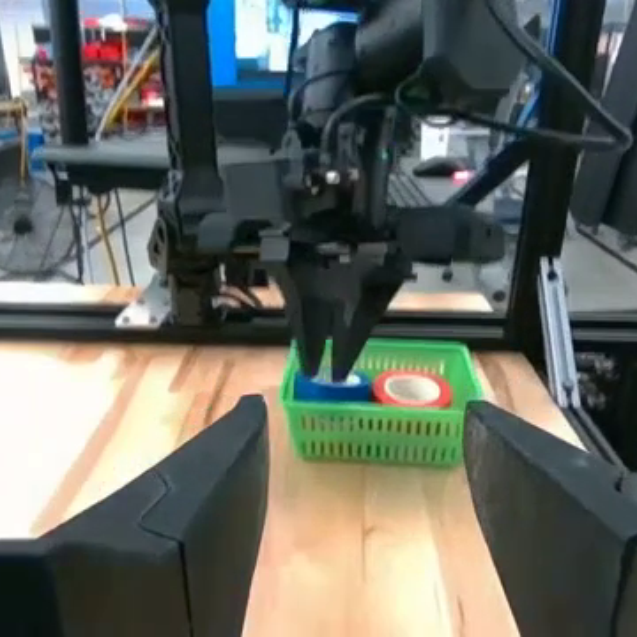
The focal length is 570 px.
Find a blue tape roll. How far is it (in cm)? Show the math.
Position in the image: (333, 395)
Opposite edges: (294, 386), (370, 386)
Span in the image = 370 - 294 = 76 px
True span ≈ 6.2 cm
Distance from the camera = focal length × true span / span in the image = 570 × 6.2 / 76 = 46.5 cm
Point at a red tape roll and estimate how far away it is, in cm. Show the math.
Position in the image: (404, 388)
Opposite edges: (373, 386), (449, 392)
Span in the image = √((449 - 373)² + (392 - 386)²) = 76 px
True span ≈ 6.0 cm
Distance from the camera = focal length × true span / span in the image = 570 × 6.0 / 76 = 45.0 cm
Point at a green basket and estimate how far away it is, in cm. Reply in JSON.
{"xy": [365, 432], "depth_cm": 44.2}
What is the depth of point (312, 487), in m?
0.43
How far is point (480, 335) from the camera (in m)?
0.64
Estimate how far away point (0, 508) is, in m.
0.40
